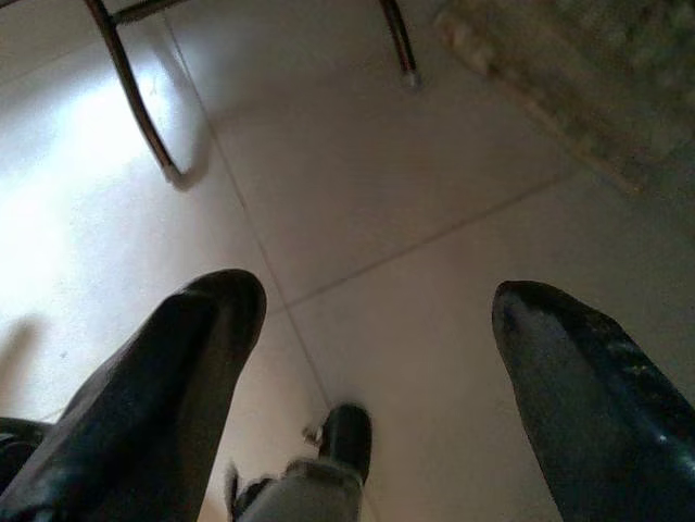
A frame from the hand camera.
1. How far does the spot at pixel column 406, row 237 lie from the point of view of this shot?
25.4 inches
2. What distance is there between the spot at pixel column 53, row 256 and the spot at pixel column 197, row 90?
14.1 inches
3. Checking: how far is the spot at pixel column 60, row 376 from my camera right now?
27.2 inches
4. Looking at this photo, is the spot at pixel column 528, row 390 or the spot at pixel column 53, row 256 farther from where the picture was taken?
the spot at pixel column 53, row 256
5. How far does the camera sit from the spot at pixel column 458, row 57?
27.5 inches
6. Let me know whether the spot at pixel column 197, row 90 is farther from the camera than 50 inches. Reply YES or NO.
NO
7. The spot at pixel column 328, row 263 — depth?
25.7 inches
